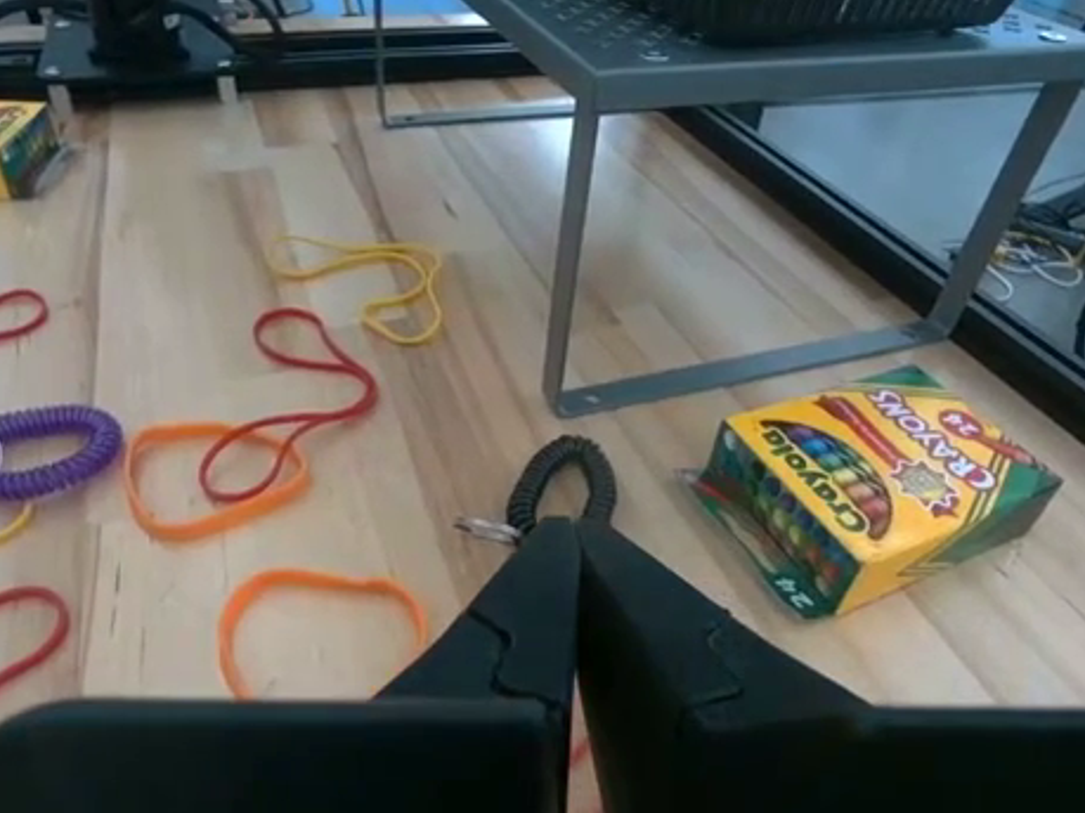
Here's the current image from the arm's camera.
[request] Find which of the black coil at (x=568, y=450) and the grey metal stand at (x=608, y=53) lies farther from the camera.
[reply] black coil
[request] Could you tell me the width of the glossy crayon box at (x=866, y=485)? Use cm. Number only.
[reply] 10.4
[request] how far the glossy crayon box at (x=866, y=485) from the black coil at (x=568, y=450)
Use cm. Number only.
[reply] 10.3
